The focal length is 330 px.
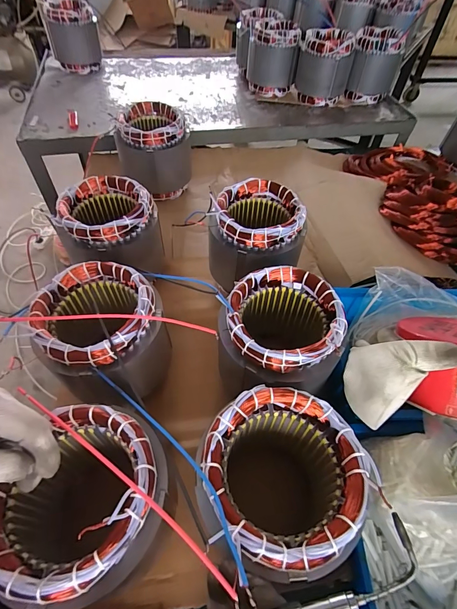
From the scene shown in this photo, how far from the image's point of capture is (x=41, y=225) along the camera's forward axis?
6.237 feet

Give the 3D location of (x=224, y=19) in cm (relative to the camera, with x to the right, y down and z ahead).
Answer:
(-2.1, -149.7, 171.3)

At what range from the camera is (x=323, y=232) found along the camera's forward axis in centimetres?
66.1

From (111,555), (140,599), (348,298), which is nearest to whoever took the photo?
(111,555)

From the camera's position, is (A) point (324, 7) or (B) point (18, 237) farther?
(B) point (18, 237)

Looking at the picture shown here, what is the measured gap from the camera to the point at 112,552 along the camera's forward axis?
0.239 m

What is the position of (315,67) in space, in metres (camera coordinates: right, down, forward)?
(0.274, -0.745, 1.025)

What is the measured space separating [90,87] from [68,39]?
0.588 ft

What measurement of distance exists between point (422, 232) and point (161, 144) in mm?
563

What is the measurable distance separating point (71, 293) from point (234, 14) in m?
1.934

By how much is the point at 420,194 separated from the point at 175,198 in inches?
22.53

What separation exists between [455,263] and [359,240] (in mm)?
203

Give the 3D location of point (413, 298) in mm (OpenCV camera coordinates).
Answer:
(281, -9, 495)

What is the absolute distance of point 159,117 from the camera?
28.99 inches

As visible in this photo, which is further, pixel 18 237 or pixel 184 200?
pixel 18 237

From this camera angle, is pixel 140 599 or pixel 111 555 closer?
pixel 111 555

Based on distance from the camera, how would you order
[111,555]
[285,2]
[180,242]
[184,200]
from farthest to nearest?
[285,2] > [184,200] > [180,242] > [111,555]

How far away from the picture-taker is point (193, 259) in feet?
2.163

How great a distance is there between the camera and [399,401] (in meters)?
0.361

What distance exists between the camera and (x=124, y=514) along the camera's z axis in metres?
0.245

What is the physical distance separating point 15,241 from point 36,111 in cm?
108.7

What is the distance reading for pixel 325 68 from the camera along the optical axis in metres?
1.003

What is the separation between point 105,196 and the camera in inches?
22.18
